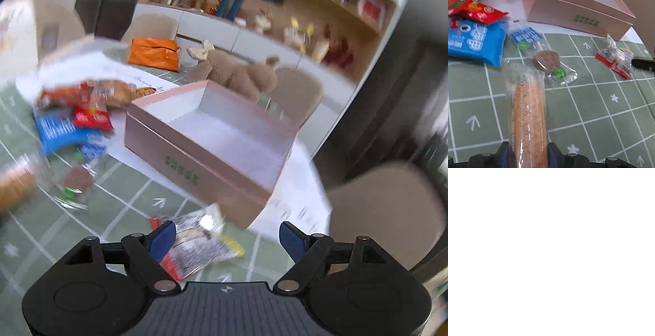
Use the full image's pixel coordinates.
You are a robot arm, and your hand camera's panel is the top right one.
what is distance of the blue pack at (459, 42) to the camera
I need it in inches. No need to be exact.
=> 7in
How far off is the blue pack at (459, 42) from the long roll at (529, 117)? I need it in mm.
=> 126mm
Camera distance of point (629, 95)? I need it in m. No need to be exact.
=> 0.28m
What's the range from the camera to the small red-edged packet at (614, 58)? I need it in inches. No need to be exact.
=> 12in
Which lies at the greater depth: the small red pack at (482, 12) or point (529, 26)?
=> Point (529, 26)
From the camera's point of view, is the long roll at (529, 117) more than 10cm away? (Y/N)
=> Y
